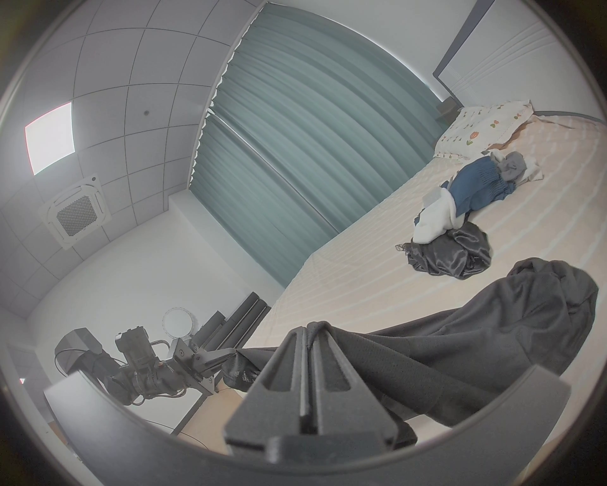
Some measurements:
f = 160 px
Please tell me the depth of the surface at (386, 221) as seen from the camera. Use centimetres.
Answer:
The depth is 87 centimeters.
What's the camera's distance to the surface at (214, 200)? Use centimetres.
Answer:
Roughly 266 centimeters from the viewpoint.
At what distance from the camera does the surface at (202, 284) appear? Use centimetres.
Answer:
I'd say 250 centimeters.
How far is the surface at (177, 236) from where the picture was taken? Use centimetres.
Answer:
I'd estimate 261 centimeters.
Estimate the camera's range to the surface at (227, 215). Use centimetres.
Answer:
270 centimeters, roughly.
